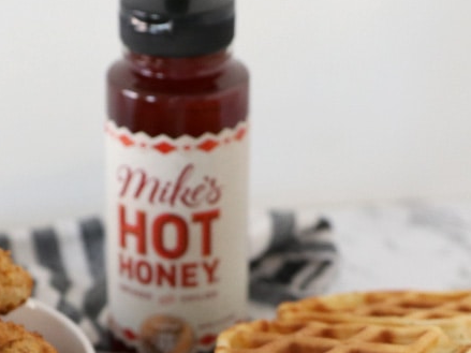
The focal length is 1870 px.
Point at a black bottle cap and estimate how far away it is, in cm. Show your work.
Position in the image: (177, 10)
Edge pixels: (117, 18), (232, 3)
Size in pixels = sqrt((232 - 117)^2 + (18 - 3)^2) = 116 px
Real size: about 4.7 cm
Distance = focal length * real size / size in pixels = 1870 * 4.7 / 116 = 75.8 cm
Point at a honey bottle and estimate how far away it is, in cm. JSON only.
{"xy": [174, 170], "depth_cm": 79.0}
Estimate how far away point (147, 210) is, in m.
0.80
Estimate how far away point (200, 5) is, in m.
0.76
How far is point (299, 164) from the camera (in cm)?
101.3
